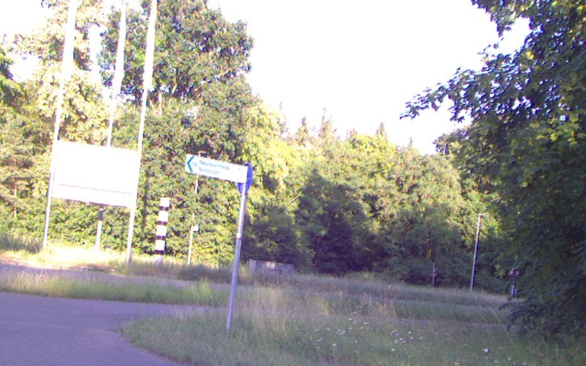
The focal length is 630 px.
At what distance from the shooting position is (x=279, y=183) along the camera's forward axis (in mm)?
61041

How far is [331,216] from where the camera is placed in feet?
244

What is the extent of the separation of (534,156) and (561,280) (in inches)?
79.2

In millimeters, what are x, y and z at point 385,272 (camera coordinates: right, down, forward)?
(9257, 8769, 64318)

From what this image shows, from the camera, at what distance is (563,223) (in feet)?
34.7

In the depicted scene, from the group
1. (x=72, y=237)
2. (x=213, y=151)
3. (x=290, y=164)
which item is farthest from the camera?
(x=290, y=164)

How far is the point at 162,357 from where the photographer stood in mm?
7544

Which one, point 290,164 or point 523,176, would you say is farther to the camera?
point 290,164

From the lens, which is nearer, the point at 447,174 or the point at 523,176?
the point at 523,176

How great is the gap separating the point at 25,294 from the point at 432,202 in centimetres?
5691

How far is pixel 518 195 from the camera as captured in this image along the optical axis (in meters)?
10.1

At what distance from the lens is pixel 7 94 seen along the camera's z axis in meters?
50.2

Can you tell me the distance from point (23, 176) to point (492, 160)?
3955 cm

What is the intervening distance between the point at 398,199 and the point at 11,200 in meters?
38.9

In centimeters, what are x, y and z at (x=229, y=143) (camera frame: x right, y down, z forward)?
(-531, -305, 5295)

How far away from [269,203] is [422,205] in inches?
660

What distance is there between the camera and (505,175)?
30.8 ft

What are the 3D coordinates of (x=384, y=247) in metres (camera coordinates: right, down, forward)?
(9.32, 6.48, 65.87)

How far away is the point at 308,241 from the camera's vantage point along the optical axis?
197 feet

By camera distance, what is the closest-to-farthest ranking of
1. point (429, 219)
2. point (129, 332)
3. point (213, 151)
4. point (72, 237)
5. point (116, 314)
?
1. point (129, 332)
2. point (116, 314)
3. point (72, 237)
4. point (213, 151)
5. point (429, 219)

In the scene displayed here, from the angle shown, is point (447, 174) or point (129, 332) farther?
point (447, 174)

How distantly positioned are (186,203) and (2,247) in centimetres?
2648

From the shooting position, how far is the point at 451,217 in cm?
7209
